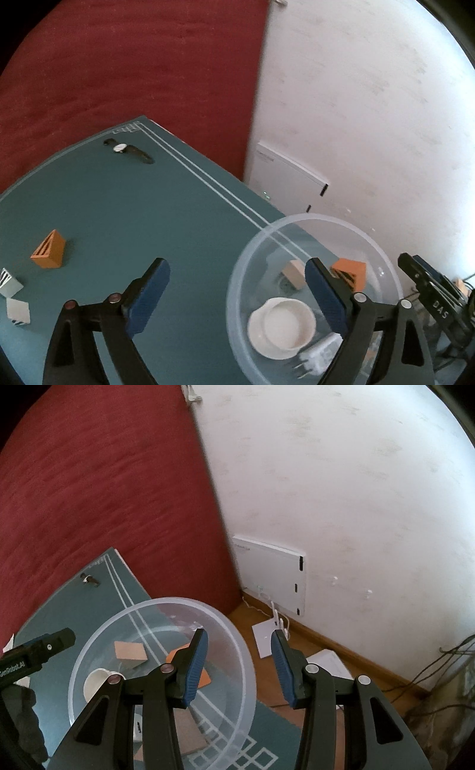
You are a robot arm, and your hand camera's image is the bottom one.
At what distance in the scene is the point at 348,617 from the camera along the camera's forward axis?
0.63 m

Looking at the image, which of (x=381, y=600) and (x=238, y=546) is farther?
(x=238, y=546)

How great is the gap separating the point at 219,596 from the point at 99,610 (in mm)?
794

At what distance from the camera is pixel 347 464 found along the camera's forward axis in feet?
1.11

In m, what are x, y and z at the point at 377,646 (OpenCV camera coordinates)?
(0.575, 0.250, 0.569)

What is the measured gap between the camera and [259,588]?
3.268ft

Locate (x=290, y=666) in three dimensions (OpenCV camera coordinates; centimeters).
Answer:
(2.4, 3.8, 7.8)

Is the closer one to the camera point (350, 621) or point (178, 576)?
point (350, 621)

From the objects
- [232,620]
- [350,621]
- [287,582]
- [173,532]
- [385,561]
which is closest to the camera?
[385,561]

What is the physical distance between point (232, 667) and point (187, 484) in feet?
2.54

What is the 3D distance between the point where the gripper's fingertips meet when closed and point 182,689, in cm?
6.9

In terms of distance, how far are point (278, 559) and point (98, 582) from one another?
0.66m

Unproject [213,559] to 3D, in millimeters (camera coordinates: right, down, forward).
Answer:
(-131, -139, 942)

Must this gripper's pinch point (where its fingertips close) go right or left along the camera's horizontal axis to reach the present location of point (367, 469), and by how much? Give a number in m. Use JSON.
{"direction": "right", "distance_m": 0.324}

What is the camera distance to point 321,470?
0.41m

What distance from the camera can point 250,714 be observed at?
0.353 feet

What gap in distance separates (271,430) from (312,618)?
0.79 meters

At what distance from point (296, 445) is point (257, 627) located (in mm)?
911

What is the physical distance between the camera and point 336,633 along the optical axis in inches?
28.84

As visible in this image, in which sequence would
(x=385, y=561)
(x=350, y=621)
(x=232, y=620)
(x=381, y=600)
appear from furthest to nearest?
(x=232, y=620)
(x=350, y=621)
(x=381, y=600)
(x=385, y=561)

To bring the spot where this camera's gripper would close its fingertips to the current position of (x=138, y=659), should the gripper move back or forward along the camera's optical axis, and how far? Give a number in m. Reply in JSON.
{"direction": "forward", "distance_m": 0.052}

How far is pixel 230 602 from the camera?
3.753 feet

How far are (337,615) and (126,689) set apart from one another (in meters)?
0.77

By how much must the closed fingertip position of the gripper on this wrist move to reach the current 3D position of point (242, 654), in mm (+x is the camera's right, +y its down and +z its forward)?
(3, 21, 19)

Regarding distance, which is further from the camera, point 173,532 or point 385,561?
point 173,532

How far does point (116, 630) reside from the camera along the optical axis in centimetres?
20.6

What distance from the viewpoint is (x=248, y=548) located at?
0.87 metres
